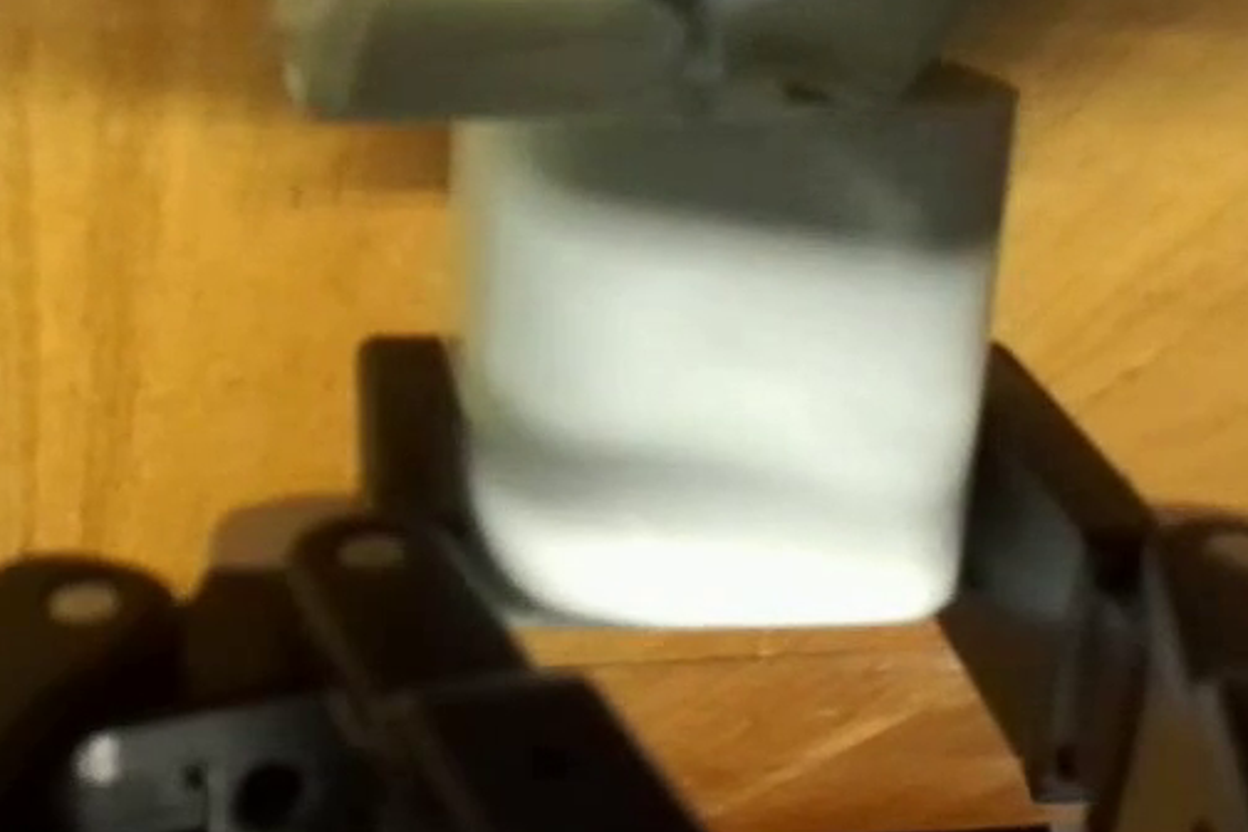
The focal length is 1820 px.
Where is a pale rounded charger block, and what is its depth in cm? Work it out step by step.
Location: (726, 266)
Opposite edges: (459, 356), (986, 348)
Apparent span = sqrt((986 - 459)**2 + (356 - 348)**2) = 527 px
Real span ~ 4.1 cm
Distance from the camera = focal length * real span / apparent span = 1820 * 4.1 / 527 = 14.2 cm
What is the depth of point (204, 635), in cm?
12.2
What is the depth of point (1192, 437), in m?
0.274
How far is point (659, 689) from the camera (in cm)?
40.4
